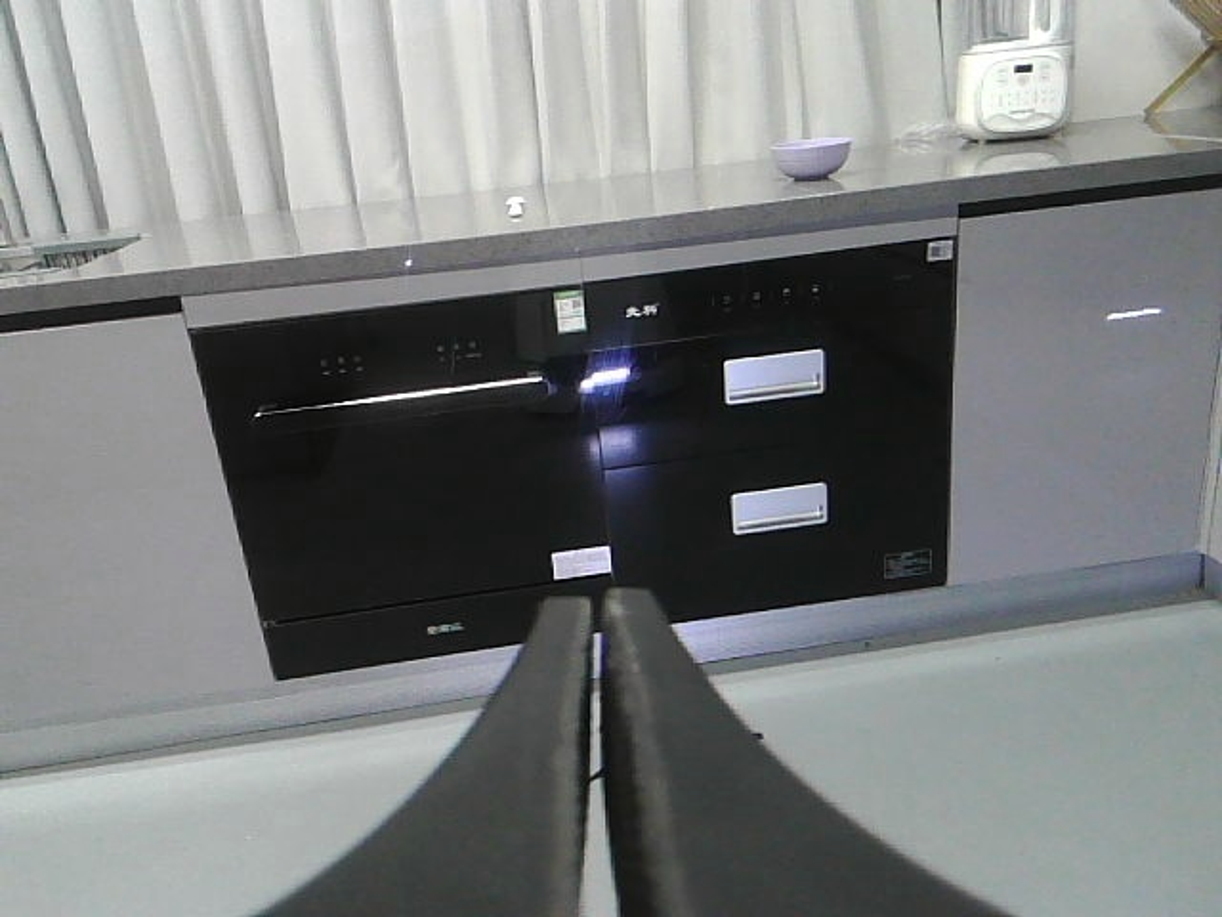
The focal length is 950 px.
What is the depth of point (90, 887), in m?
1.35
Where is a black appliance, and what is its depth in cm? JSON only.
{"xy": [718, 438], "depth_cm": 155.0}
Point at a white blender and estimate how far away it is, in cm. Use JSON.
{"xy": [1016, 62], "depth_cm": 174.6}
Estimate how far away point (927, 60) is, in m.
1.99
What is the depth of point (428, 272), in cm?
140.3
